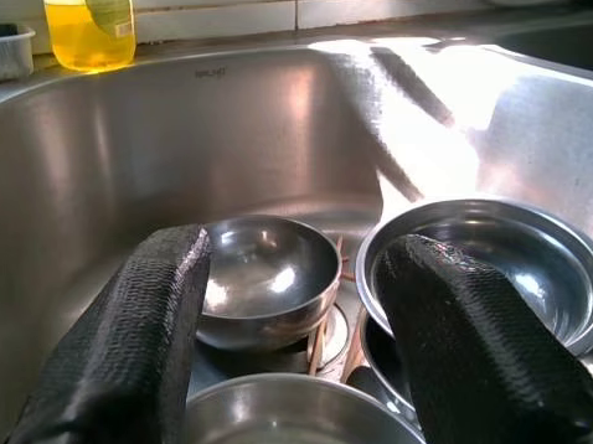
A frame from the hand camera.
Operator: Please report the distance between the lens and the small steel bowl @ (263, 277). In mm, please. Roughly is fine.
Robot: Approximately 444 millimeters
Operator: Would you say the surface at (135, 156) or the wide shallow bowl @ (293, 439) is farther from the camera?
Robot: The surface at (135, 156)
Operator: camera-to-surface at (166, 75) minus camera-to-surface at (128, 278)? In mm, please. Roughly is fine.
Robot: Approximately 372 millimeters
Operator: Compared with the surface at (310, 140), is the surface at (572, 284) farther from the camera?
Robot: No
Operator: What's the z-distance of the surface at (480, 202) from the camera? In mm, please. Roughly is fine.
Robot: Approximately 396 millimeters
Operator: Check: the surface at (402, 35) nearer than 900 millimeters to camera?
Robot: Yes
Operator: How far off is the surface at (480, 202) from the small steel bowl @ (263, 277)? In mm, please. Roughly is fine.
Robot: Approximately 188 millimeters
